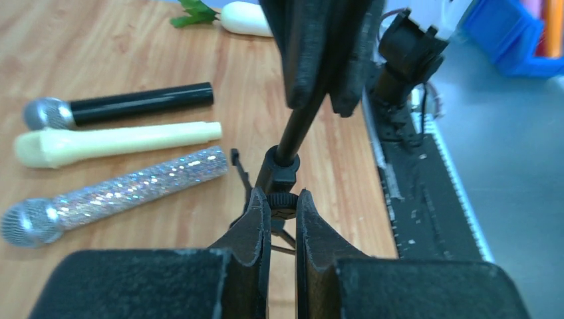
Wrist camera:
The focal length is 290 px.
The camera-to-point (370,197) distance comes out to 40.7 cm.
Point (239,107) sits 46.3 cm from the camera.
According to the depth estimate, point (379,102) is 50.4 cm from the camera.
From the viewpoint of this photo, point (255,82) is 50.3 cm away.
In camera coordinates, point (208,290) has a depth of 3.2 cm.
